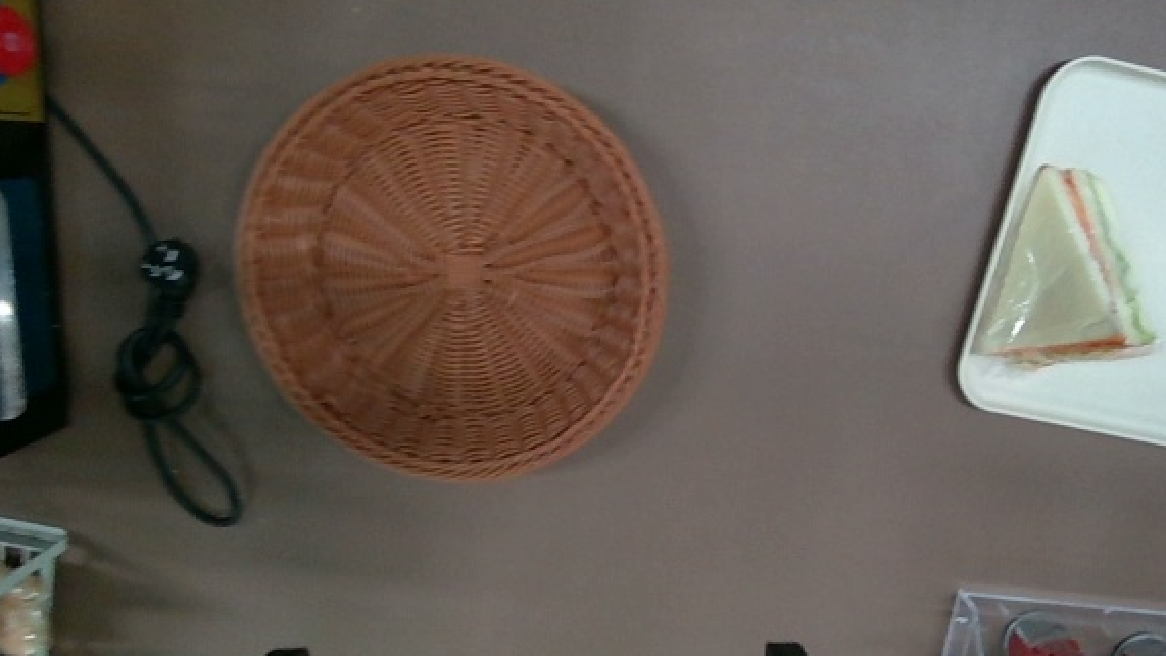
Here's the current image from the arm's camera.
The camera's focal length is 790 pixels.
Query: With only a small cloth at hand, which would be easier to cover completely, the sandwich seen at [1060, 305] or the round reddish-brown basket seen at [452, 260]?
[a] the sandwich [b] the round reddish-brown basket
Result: [a]
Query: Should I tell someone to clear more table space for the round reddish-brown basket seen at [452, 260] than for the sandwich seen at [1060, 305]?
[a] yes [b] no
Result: [a]
